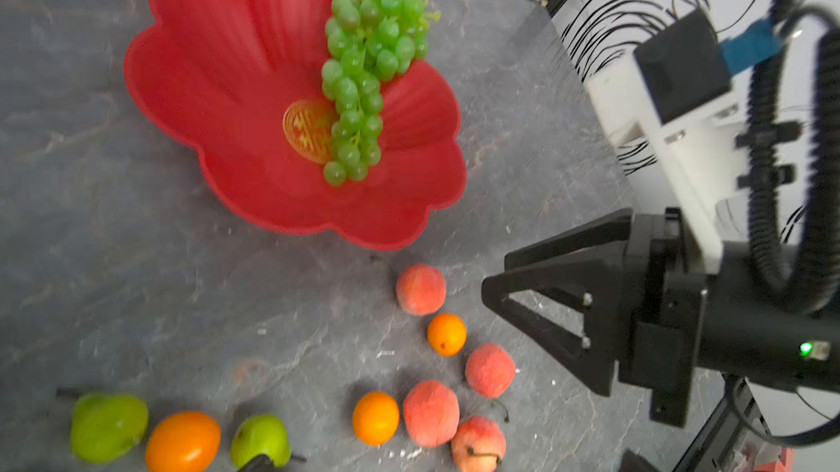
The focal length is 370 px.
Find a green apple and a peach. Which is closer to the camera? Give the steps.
Green apple: at (261, 436), depth ≈ 21.0 cm
Peach: at (479, 443), depth ≈ 27.6 cm
Depths: 21.0 < 27.6
Closer to the camera: green apple
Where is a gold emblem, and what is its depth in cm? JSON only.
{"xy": [308, 115], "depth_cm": 32.7}
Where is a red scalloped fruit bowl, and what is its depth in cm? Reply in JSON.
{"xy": [224, 68], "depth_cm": 29.1}
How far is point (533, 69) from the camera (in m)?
0.589
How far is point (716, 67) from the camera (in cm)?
13.3
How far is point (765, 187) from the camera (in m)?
0.146
